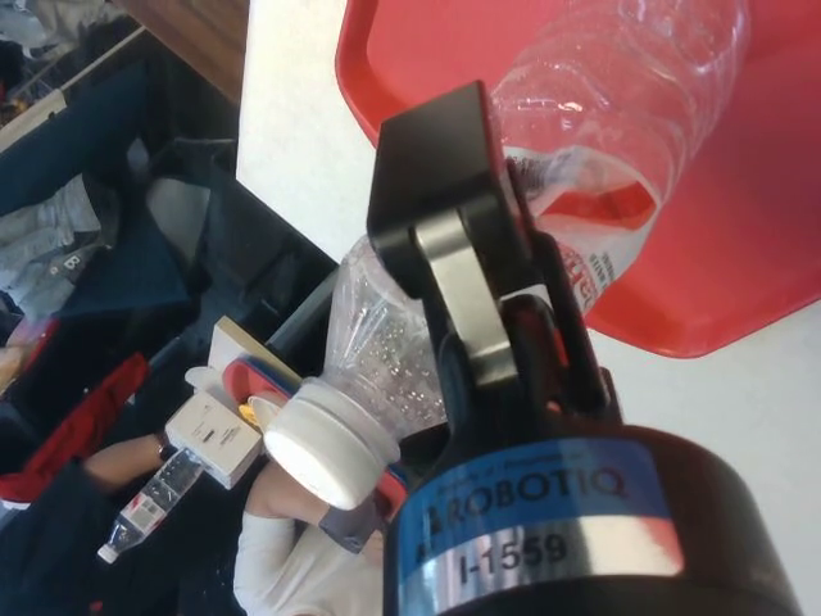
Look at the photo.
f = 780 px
If the camera wanted to lean toward the red tray located at [727, 263], which way would it lean, right or left?
right
Would it be wrong to deny that the bottle located at [149, 507] is to the right of the white cap located at [323, 436], from the camera's perspective?
no
For a time-of-flight sensor at the lens, would the white cap located at [323, 436] or the bottle located at [149, 507] return its echo later? Answer the white cap located at [323, 436] or the bottle located at [149, 507].
the bottle
Is it wrong to say the white cap located at [323, 436] isn't to the left of the bottle located at [149, 507]?
no
